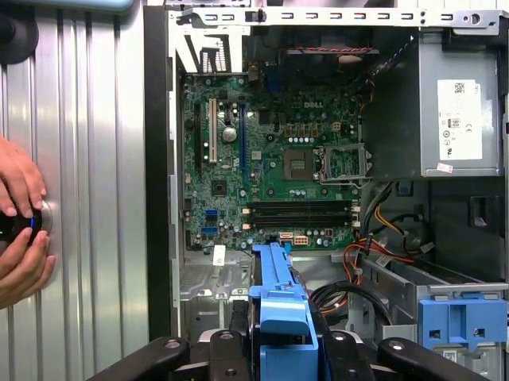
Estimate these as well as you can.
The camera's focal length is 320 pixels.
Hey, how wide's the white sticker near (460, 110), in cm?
~4.3 cm
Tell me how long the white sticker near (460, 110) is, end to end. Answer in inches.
~3.0 in
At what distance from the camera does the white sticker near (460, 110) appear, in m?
~0.302 m
